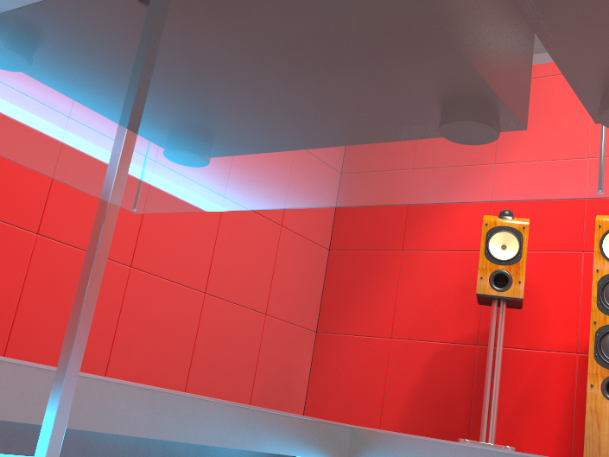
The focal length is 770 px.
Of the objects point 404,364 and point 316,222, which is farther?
point 316,222

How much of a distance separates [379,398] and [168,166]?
346 cm

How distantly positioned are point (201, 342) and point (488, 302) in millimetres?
1372

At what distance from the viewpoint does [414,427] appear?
4024 mm

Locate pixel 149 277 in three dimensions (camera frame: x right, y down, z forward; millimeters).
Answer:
(-700, 221, 3460)

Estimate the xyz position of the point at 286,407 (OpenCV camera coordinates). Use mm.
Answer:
(-100, 986, 4289)

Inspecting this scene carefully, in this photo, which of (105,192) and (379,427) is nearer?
(105,192)

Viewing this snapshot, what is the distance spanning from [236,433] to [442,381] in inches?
63.3

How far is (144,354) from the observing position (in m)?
3.44

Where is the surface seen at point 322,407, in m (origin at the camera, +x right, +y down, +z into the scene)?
(0.10, 1.00, 4.37)

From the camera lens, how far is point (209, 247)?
3788mm

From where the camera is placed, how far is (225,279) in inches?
153

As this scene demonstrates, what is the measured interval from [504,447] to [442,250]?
129 cm

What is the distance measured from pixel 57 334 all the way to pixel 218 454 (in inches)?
31.3

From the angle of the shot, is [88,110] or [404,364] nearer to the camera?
[88,110]

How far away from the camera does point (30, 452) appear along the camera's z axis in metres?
2.27

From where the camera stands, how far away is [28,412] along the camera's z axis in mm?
2035

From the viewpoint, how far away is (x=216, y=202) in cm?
105

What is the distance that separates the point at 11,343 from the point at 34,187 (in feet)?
1.95

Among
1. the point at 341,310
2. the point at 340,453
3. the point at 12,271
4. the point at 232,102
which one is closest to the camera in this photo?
the point at 232,102

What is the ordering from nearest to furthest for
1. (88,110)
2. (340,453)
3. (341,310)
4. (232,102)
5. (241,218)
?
1. (232,102)
2. (88,110)
3. (340,453)
4. (241,218)
5. (341,310)

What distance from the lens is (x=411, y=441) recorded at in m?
3.16

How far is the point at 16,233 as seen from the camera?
2909 mm
